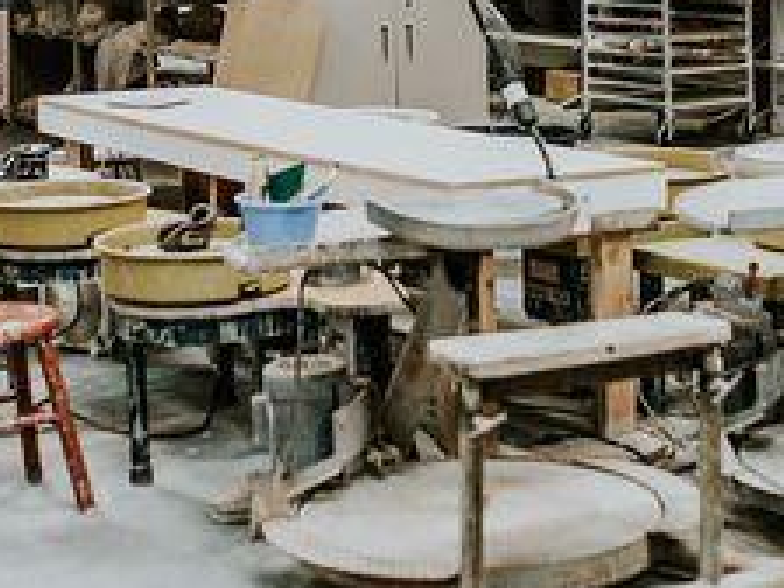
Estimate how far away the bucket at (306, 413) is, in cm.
507.4
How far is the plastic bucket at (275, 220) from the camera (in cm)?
484.4
